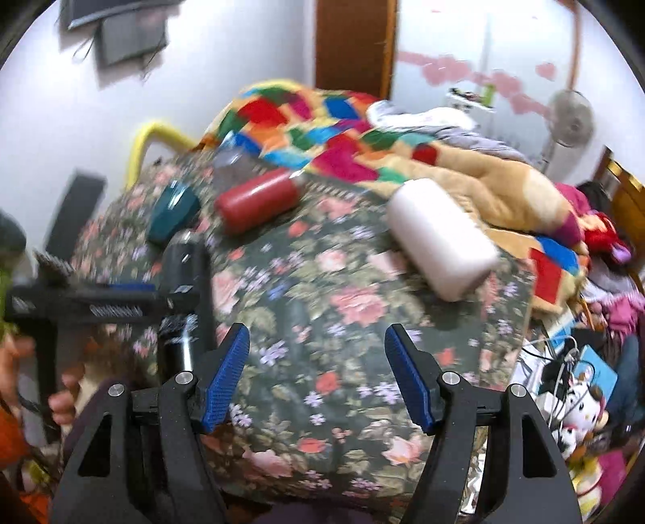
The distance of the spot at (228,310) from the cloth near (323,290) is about 10.7 centimetres.
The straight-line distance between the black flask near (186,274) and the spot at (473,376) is 30.8 centimetres.
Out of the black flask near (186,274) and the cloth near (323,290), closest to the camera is the black flask.
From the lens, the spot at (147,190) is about 49.8 centimetres away.
